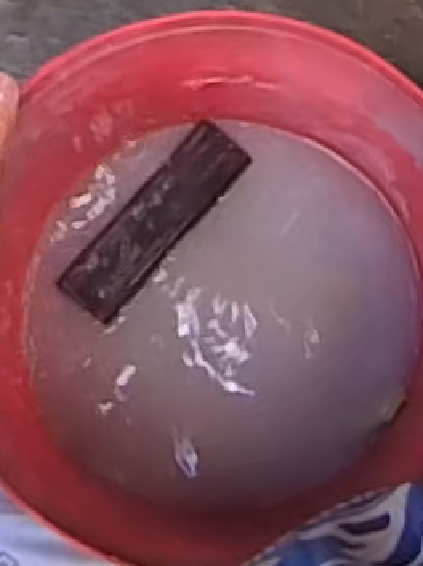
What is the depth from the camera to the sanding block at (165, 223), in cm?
70.4
